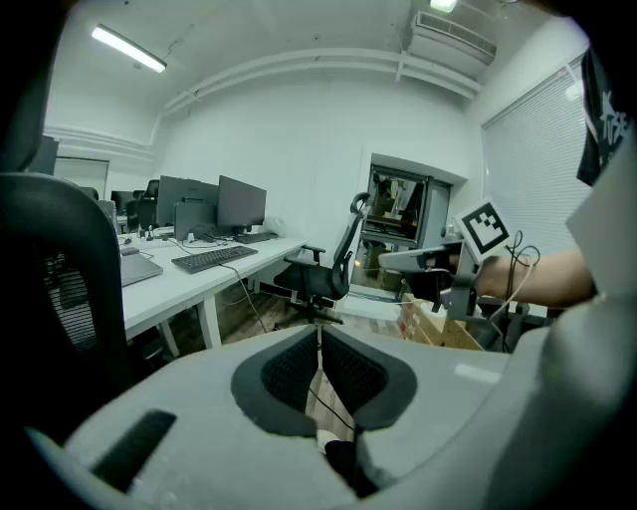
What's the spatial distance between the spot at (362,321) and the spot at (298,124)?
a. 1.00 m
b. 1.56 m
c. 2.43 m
c
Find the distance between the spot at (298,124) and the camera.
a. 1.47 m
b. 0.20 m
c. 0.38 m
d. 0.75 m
a
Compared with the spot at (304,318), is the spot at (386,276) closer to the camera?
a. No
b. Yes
a
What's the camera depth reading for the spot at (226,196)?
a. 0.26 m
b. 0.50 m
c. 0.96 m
c
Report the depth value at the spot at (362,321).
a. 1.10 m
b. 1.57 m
b
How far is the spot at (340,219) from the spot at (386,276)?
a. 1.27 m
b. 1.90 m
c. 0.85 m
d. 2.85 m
a
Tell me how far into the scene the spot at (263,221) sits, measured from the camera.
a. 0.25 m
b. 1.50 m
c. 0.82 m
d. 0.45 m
b
